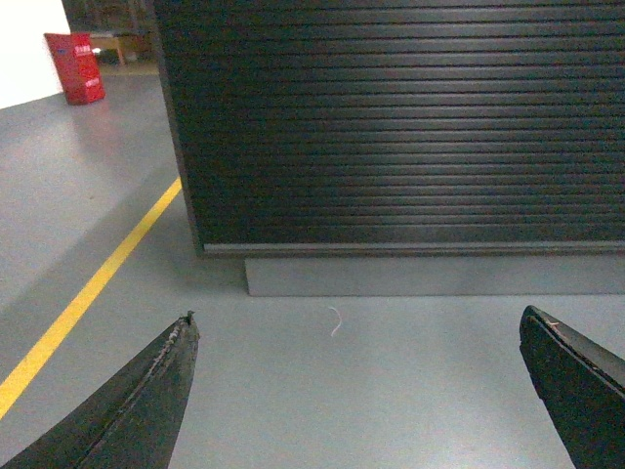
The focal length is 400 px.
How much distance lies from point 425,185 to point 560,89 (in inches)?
11.20

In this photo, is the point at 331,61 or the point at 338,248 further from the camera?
the point at 338,248

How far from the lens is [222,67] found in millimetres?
687

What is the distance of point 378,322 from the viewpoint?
91.0 centimetres

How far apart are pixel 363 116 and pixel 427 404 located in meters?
0.544

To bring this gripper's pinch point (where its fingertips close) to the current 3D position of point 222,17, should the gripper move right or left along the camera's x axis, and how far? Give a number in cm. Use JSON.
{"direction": "left", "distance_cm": 17.0}

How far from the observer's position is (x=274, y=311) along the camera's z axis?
0.954m

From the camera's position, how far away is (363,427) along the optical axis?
2.266ft

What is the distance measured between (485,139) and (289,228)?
1.393ft

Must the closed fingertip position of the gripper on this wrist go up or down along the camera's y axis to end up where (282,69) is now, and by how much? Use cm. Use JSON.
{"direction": "up", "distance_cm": 32.8}

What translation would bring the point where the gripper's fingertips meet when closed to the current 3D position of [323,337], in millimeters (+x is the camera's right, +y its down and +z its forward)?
(-1, 184, 772)

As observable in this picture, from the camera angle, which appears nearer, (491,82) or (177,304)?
(491,82)

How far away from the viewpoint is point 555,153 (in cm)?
75.2

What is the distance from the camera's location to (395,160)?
766 millimetres

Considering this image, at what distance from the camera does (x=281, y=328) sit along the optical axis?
900mm

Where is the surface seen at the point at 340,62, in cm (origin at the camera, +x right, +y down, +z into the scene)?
(3.5, -31.7, 68.2)

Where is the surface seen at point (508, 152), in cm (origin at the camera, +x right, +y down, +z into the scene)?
(36.2, -17.6, 75.6)

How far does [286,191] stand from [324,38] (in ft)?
0.938

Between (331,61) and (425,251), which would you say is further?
(425,251)

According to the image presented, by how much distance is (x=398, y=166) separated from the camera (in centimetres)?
77.1

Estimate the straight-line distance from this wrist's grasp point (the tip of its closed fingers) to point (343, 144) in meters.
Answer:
0.686

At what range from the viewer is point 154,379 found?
0.079 meters

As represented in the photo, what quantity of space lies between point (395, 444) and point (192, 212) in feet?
1.965

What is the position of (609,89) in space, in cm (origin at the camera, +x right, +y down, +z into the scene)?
(51.4, -27.5, 69.4)

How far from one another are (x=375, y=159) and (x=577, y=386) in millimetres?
715
